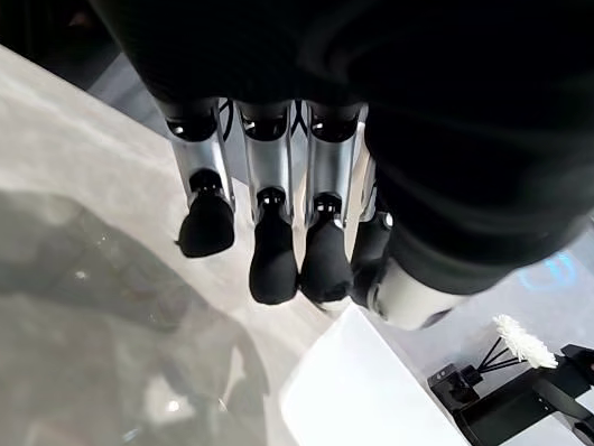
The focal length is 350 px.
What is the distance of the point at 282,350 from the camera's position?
0.183m

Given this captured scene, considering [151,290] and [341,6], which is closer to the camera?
[341,6]

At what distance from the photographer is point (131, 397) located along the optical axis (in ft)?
0.325

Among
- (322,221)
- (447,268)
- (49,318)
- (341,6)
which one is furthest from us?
(322,221)

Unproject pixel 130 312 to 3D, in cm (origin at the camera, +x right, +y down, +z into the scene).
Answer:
(-5.6, 3.0, 11.7)

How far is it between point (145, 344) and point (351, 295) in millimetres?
71

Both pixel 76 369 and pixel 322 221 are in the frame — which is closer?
pixel 76 369

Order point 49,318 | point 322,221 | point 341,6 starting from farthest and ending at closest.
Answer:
point 322,221 → point 49,318 → point 341,6

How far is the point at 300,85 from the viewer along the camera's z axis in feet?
0.224

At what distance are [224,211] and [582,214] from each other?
9.7cm

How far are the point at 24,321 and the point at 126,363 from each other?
0.029 meters

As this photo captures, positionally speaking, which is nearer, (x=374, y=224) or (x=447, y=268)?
(x=447, y=268)

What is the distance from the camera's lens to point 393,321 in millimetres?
105

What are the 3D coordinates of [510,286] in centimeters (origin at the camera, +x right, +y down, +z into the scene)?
(33.6, 10.0, 53.4)

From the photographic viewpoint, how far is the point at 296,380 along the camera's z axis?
17.6 cm

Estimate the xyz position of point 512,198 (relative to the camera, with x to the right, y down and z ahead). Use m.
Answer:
(0.034, -0.004, 0.054)

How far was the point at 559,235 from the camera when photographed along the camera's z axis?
5.8 cm

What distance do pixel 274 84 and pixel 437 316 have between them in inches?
3.09

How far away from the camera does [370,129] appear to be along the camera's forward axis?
0.217ft

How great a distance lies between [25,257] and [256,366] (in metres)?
0.096

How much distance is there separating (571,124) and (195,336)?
129 millimetres

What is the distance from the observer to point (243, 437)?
0.120m

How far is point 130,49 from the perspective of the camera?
2.66 inches
